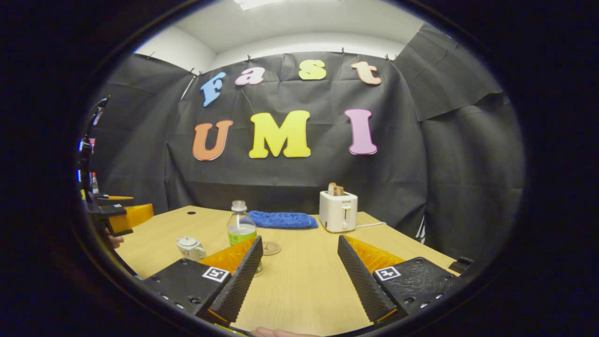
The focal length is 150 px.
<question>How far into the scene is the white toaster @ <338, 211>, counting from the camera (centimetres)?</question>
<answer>About 52.7 cm from the camera.</answer>
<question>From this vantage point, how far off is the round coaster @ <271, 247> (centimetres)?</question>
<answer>Around 42.0 cm.</answer>
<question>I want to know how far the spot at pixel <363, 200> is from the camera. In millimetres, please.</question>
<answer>Roughly 761 mm.</answer>
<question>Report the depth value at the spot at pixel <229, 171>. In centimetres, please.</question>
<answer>Its depth is about 83.1 cm.</answer>
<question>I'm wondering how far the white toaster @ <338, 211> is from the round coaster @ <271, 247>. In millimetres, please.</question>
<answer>About 282 mm, straight-line.</answer>
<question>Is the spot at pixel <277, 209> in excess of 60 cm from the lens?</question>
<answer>Yep</answer>
